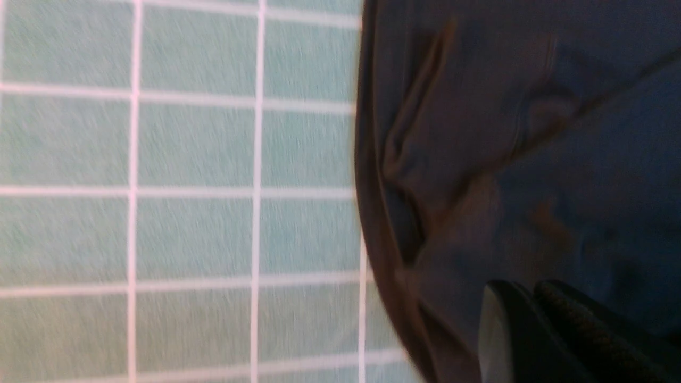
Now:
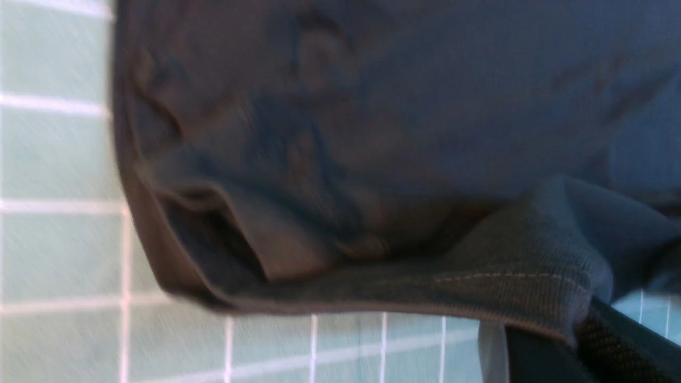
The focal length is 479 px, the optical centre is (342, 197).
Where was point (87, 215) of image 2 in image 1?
[328, 280]
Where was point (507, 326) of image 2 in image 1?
on the gripper
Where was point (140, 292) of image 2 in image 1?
[372, 351]
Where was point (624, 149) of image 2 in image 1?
out of view
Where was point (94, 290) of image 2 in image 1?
[334, 351]
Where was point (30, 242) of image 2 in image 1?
[283, 307]
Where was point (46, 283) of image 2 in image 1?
[296, 345]
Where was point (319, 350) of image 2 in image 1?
out of view
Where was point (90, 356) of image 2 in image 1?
out of view
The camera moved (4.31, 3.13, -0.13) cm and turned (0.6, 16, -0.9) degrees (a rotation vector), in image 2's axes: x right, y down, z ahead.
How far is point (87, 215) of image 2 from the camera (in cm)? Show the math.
Same point in image 1: (328, 280)
Lens distortion: small
Without the rotation = (328, 280) rotated by (-0.6, -16, 0.9) degrees = (188, 288)
Disparity in x = 188 − 87 = 101 px
Pixels from centre = 188 − 342 = -154 px
Depth = (focal length × move right − pixels from centre × move ahead) / disparity = (479 × 4.31 − (-154) × (-0.13)) / 101 = (2064.49 − 20.02) / 101 = 2044.47 / 101 = 20.2 cm
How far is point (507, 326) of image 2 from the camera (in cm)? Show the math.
Same point in image 1: it moves with the camera, so can't triangulate
Depth by eye ≈ 9.1 cm
